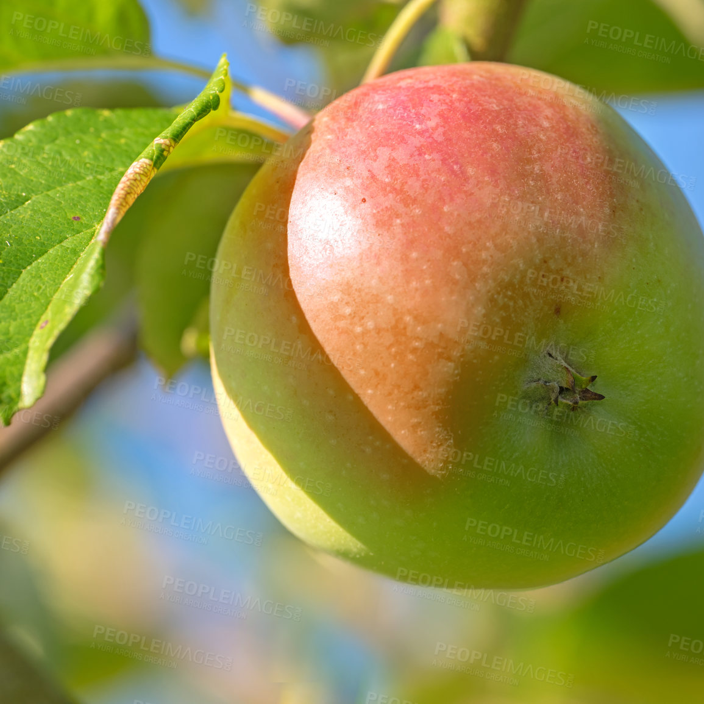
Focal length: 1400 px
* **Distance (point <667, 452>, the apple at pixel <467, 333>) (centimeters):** 3.3
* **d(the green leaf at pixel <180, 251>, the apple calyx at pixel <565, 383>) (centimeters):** 9.0
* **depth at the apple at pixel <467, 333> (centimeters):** 17.4
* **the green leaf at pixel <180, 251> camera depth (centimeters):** 24.0
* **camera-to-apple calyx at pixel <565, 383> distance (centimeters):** 18.1
